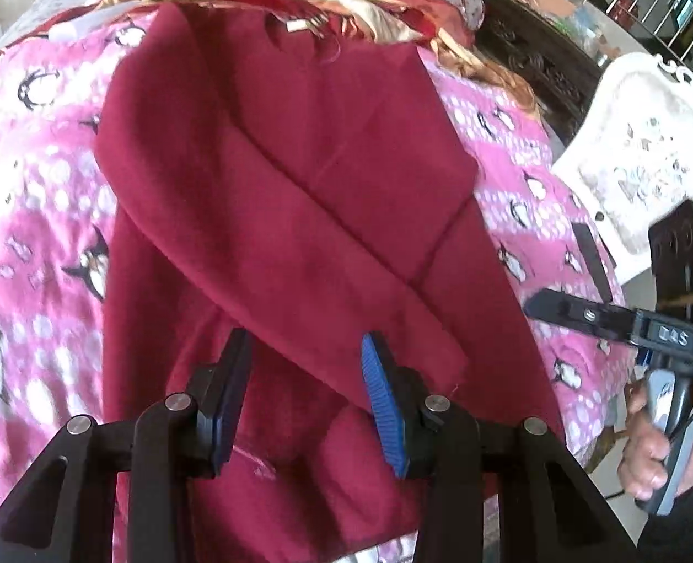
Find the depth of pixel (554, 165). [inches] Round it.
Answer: roughly 29 in
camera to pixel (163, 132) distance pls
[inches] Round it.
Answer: roughly 8 in
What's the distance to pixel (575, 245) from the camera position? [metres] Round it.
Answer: roughly 0.46 m
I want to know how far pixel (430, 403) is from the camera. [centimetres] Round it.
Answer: roughly 8 cm
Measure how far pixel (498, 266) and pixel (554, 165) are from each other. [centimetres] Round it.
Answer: roughly 62 cm
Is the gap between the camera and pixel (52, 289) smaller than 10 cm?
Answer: no
